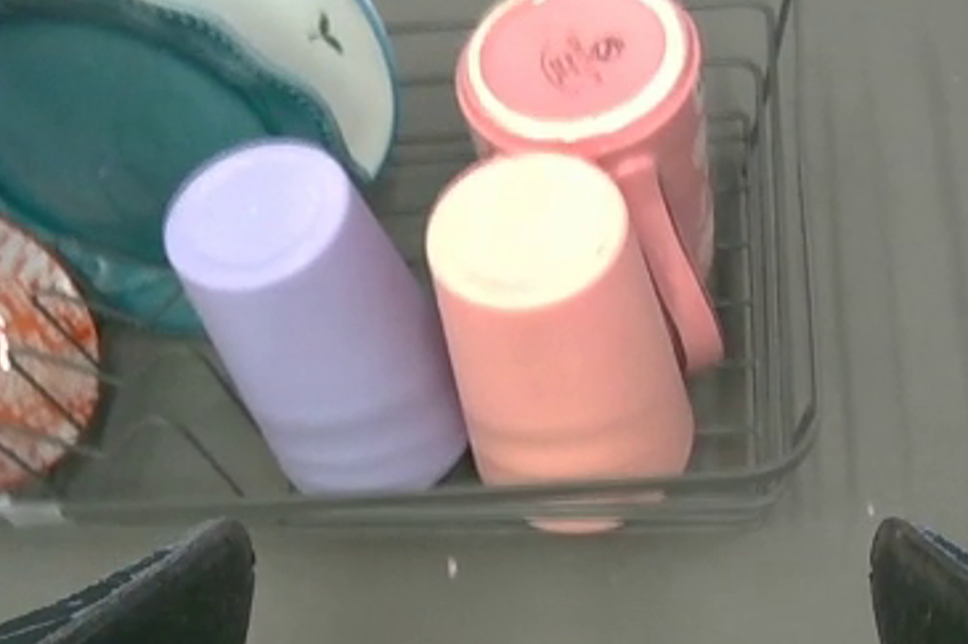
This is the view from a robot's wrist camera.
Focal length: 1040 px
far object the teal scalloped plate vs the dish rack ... The dish rack
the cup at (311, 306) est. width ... 7.0cm
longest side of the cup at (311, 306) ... 14.1cm
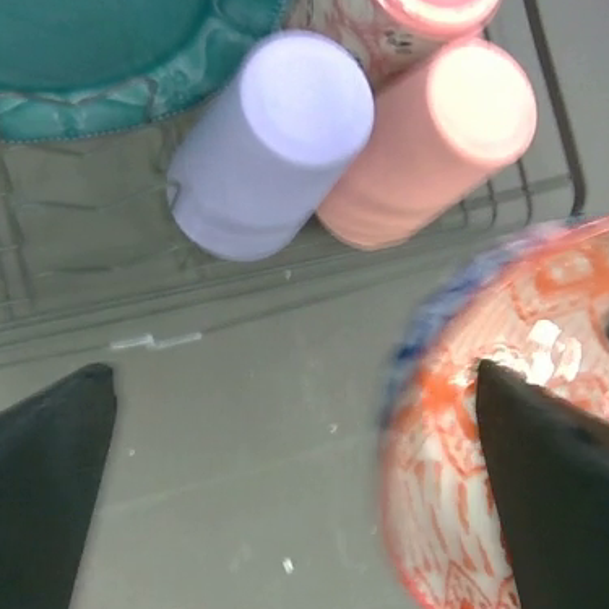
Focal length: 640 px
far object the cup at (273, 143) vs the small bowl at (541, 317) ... The cup
